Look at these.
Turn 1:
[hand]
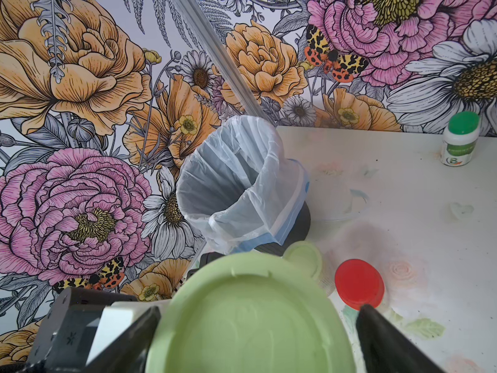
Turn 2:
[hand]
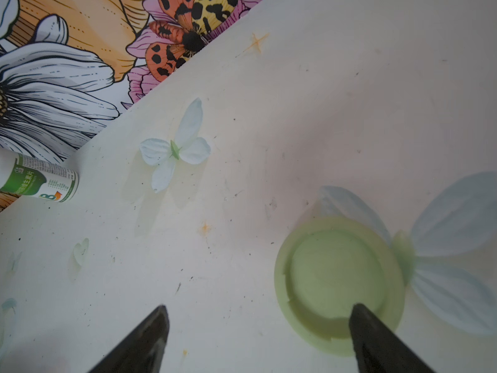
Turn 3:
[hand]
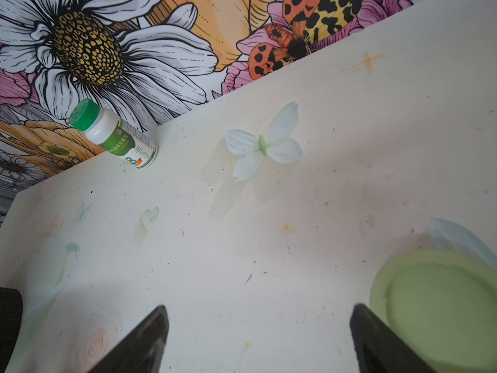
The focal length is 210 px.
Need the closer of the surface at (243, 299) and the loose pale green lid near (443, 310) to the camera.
The loose pale green lid near (443, 310), I think.
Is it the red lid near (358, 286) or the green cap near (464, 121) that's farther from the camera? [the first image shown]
Farther: the green cap
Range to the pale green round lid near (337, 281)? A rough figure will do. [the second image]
138 mm.
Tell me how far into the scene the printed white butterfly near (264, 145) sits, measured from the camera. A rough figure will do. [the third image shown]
260 mm, roughly.
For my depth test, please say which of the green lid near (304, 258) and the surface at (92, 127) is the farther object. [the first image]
The surface at (92, 127) is further.
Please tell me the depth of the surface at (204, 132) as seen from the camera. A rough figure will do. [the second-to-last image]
Around 245 mm.
